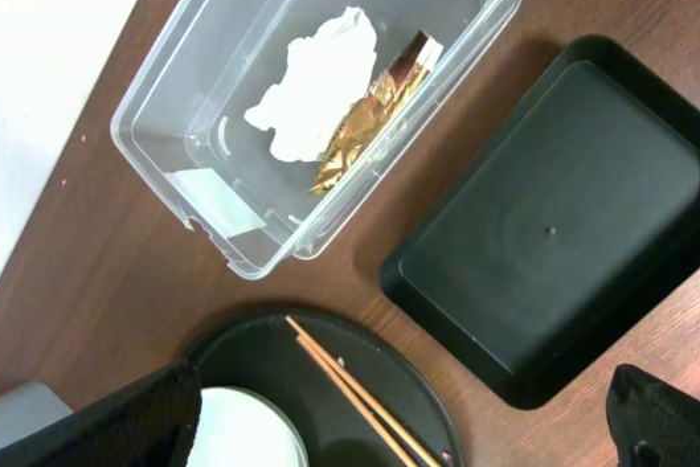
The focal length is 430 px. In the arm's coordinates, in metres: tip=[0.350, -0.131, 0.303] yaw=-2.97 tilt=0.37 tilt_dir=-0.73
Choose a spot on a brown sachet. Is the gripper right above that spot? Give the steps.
Brown sachet: at (373, 111)
Spot straight below the gripper: (483, 220)
Error right in the image ≈ -0.095 m
Error up in the image ≈ 0.096 m
Image right, in the arm's axes = (cos(yaw), sin(yaw)) = (cos(-2.97), sin(-2.97)) = (-0.985, -0.171)
Image up, in the arm's axes = (-sin(yaw), cos(yaw)) = (0.171, -0.985)
Move = error right * image right + error up * image up = -0.095 * (-0.985, -0.171) + 0.096 * (0.171, -0.985) = (0.110, -0.078) m
Target = tip + move = (0.350, -0.131) + (0.110, -0.078) = (0.460, -0.209) m
Distance to move = sqrt(0.110^2 + (-0.078)^2) = 0.135 m
Lined up (within 0.02 m)? 0.135 >= 0.02, so no
